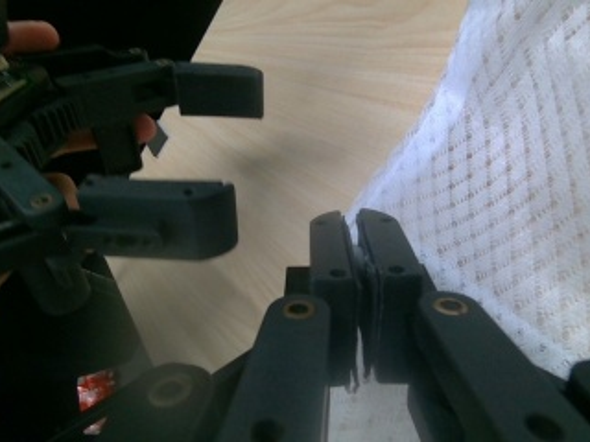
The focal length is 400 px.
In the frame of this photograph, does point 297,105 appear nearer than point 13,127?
No

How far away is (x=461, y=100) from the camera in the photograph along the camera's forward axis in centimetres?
14.6

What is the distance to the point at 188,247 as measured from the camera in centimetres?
11.5

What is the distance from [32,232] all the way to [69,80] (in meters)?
0.09

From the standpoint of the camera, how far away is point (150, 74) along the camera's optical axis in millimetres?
175

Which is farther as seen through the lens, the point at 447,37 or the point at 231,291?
the point at 231,291

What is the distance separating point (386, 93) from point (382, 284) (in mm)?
135

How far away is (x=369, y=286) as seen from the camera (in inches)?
3.14

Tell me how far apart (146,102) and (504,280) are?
15.9 cm

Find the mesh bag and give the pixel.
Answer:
(572,185)

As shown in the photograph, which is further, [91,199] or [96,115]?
[96,115]

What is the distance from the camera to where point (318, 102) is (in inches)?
8.58

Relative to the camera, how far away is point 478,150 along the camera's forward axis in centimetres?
14.0

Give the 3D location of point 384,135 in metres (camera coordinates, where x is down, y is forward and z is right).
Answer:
(-0.038, 0.177, 0.040)

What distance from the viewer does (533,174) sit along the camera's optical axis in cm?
12.5

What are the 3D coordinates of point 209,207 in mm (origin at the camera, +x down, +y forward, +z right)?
(-4, 111, -23)

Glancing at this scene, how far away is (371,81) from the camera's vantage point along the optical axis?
0.636ft

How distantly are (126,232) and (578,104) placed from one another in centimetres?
13.8
